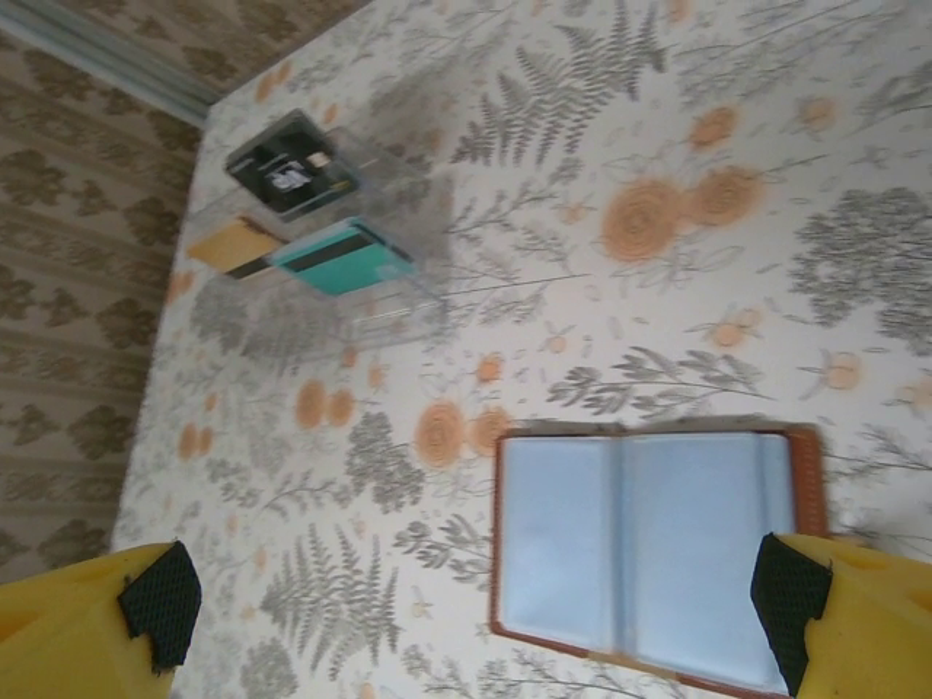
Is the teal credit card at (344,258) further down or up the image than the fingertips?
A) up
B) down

A

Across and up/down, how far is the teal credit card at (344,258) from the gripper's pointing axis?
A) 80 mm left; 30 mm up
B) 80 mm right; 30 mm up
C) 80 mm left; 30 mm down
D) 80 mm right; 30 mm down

C

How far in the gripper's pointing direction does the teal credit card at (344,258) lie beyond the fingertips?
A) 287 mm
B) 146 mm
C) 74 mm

A

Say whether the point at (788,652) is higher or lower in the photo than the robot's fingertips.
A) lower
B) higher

A

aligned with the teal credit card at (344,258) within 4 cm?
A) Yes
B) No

B

